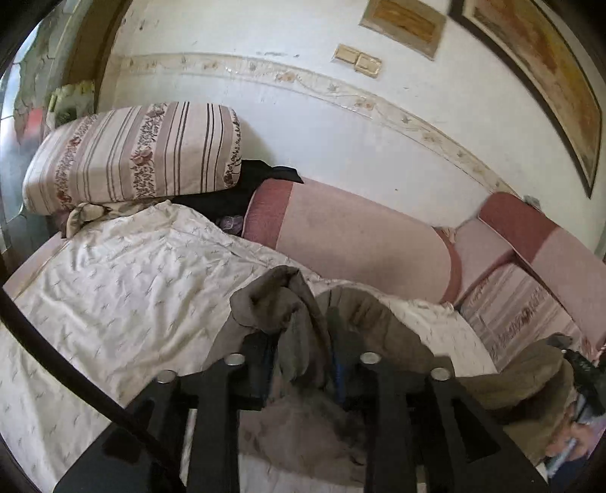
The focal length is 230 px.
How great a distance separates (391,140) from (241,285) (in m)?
0.75

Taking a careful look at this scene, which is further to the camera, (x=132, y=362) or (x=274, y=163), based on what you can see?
(x=274, y=163)

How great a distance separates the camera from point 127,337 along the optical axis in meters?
0.30

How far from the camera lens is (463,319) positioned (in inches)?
28.53

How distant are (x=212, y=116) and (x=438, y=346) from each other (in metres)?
0.95

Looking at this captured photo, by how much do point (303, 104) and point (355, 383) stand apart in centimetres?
87.1

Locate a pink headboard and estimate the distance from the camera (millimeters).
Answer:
(360,242), 672 millimeters

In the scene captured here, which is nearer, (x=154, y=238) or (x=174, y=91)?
(x=154, y=238)

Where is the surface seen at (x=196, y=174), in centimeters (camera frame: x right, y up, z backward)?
(-27.8, 21.2, -55.0)

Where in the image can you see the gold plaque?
(403,25)

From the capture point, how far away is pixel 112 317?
12.44 inches

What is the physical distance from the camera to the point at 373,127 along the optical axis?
757 mm

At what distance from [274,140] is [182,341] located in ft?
2.37

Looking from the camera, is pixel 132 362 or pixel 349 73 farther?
pixel 349 73

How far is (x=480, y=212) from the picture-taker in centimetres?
88.9

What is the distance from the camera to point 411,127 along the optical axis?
0.75 metres

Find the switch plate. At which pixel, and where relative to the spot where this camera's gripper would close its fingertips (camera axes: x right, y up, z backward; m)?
(358, 61), offset (0.209, 0.747, -0.494)

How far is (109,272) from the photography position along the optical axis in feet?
1.28

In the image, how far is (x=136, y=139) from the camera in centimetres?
46.3

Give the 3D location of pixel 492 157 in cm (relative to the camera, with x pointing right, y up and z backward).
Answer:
(91.7, 46.9, -77.1)
